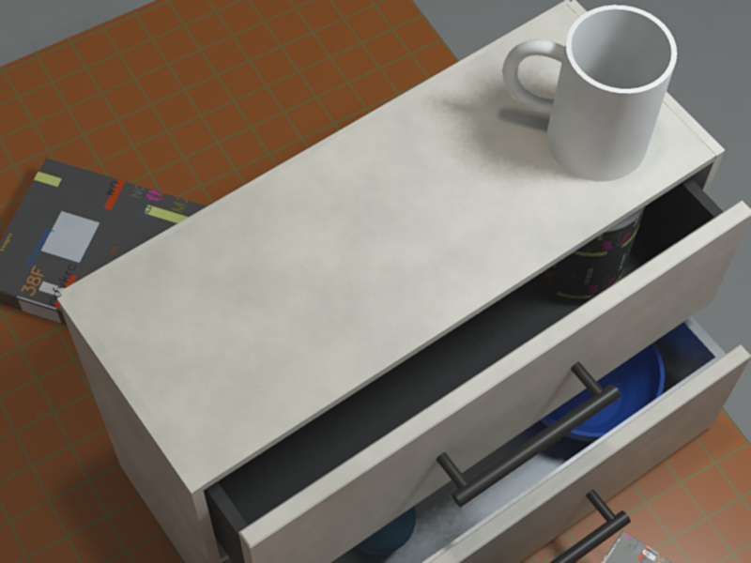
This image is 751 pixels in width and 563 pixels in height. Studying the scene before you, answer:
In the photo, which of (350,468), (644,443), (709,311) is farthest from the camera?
(709,311)

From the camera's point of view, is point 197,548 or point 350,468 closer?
point 350,468

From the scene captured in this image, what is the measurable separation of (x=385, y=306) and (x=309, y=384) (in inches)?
2.82

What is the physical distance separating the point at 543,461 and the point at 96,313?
417mm

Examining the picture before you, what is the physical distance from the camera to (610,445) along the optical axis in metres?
1.014

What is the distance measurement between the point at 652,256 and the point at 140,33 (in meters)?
0.561

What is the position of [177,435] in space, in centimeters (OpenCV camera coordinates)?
(-11.8, 9.2, 85.3)

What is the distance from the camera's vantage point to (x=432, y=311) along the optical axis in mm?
897

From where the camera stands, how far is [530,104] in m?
0.943

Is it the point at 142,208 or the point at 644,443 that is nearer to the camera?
the point at 644,443

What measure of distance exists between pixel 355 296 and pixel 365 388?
13.6 cm

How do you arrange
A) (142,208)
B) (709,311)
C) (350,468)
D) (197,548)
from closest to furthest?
(350,468)
(197,548)
(142,208)
(709,311)

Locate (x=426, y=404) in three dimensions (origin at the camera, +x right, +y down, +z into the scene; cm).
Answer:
(3.6, 8.8, 101.3)

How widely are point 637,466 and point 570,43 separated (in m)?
0.376

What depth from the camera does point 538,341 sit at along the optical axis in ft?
2.946

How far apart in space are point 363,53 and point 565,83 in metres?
0.488

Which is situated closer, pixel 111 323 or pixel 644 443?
pixel 111 323

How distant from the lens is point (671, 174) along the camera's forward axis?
3.115ft

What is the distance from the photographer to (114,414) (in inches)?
38.36

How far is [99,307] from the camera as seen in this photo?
894 mm

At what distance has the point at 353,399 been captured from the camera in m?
1.014

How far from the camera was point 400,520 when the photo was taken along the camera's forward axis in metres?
1.064

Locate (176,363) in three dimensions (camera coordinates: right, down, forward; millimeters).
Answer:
(-122, 51, 876)
